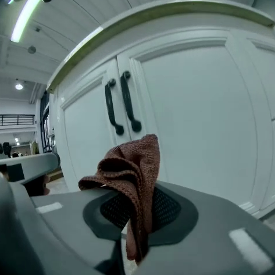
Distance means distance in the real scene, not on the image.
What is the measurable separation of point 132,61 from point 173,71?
0.089m

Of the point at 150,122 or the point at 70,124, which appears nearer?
the point at 150,122

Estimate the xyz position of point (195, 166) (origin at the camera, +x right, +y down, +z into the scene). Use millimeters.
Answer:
(96, 49, 126)

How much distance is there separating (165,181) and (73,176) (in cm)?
30.5

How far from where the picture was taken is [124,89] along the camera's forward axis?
0.136m

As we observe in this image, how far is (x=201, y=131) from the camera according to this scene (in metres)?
0.120

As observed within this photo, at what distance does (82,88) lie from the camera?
212mm

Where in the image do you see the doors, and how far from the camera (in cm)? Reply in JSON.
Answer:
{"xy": [192, 113], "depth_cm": 12.3}

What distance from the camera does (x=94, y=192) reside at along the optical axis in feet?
0.211

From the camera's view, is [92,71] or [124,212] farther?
[92,71]

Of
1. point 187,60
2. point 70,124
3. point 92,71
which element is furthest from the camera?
point 70,124

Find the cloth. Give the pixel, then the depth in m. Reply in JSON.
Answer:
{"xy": [131, 169], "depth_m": 0.081}

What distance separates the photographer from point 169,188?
7.5 centimetres

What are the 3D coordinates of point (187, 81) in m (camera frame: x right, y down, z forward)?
(0.082, -0.095, 0.121)

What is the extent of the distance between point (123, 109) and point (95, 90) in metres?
0.108

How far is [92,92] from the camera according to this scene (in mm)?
204

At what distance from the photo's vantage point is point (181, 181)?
136 mm

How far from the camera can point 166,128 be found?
14.1 centimetres

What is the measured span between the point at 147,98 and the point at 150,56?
0.312 ft
